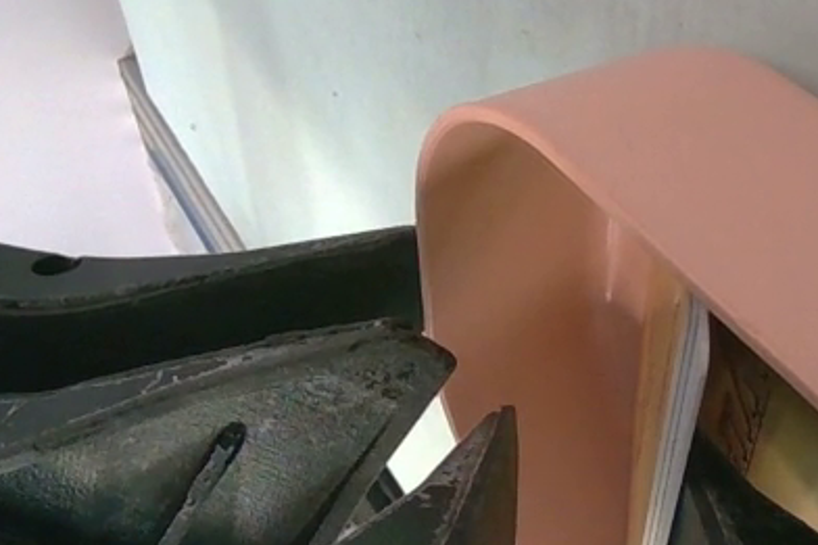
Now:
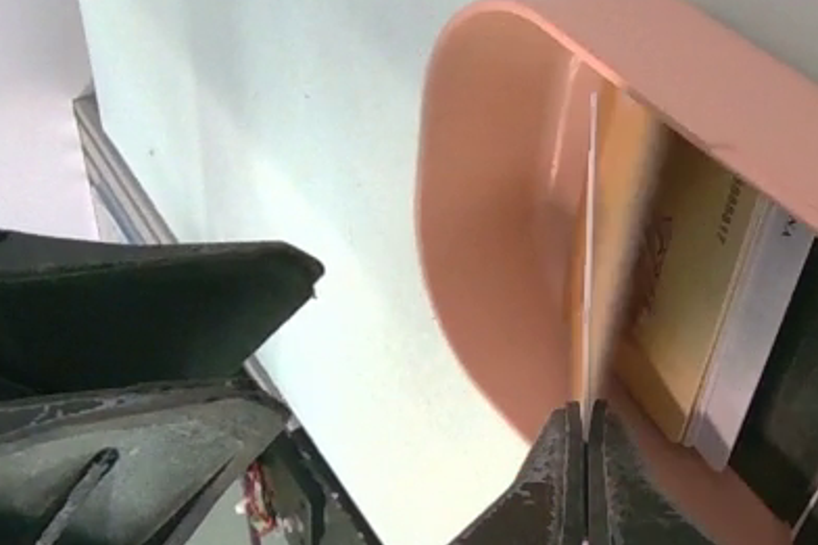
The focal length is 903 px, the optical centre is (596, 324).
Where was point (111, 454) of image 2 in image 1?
moved
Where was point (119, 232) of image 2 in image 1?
[178, 205]
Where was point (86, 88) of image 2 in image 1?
[128, 49]
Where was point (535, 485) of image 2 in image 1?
on the gripper
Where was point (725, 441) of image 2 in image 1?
out of view
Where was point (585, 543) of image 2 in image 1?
on the gripper
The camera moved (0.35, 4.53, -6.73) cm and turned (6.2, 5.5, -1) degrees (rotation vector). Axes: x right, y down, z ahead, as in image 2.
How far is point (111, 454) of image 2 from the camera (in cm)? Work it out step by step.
In image 1: it moved, so can't triangulate
Depth ≈ 18.2 cm
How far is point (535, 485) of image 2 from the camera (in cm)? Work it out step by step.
In image 1: it moves with the camera, so can't triangulate
Depth ≈ 10.6 cm
